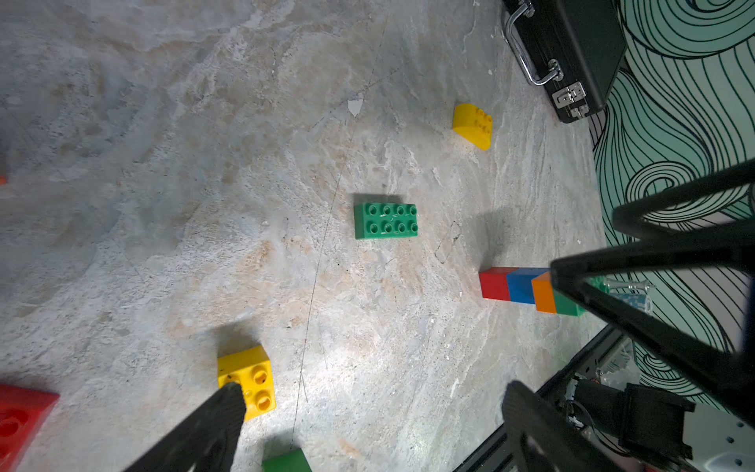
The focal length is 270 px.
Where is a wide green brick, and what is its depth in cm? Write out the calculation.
Position in the image: (381, 220)
Edge pixels: (385, 202), (386, 237)
Span in the image = sqrt((386 - 385)^2 + (237 - 202)^2) = 35 px
Actual span: about 3.2 cm
Depth = focal length * actual span / span in the image = 270 * 3.2 / 35 = 24.7 cm
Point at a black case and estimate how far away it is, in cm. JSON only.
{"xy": [572, 32], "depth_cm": 39.9}
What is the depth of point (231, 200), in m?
0.21
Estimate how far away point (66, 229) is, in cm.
16.2
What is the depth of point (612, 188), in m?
0.60
